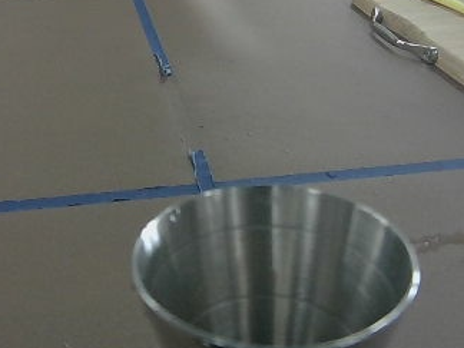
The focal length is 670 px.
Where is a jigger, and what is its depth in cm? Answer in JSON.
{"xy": [277, 291], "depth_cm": 19.0}
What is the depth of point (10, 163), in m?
0.379
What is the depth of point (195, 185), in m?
0.362
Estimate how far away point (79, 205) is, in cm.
34.2
